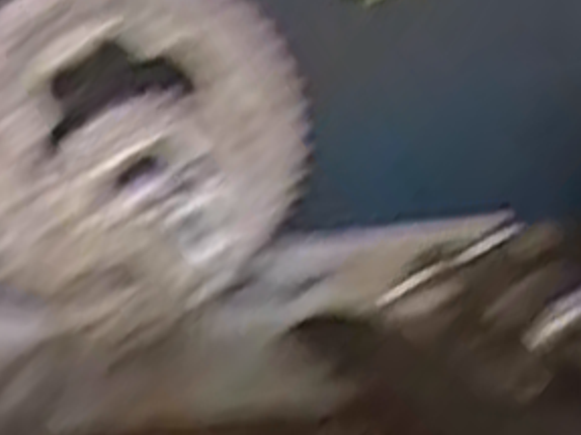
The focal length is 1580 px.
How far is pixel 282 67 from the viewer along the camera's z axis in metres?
0.835

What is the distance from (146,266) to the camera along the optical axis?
2.581 feet

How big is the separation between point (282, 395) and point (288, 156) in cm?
16.5

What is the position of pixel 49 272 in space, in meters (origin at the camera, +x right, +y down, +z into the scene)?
(-0.117, 0.026, 0.783)

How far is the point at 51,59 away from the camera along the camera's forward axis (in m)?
0.793

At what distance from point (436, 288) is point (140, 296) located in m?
0.150

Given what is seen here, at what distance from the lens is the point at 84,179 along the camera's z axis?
2.580 feet

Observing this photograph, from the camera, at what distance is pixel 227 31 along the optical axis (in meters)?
0.827

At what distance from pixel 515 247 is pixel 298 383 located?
182 millimetres

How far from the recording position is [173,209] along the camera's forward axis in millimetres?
808

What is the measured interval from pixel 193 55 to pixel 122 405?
19.6 cm

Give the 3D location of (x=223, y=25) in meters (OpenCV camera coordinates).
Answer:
(-0.035, -0.100, 0.828)

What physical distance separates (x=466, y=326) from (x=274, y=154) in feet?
0.522

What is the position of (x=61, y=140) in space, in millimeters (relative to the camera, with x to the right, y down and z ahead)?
(-113, -38, 794)

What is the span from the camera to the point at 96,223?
781 mm

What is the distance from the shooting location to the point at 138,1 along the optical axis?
2.748ft

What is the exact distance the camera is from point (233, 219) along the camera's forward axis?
82.3cm
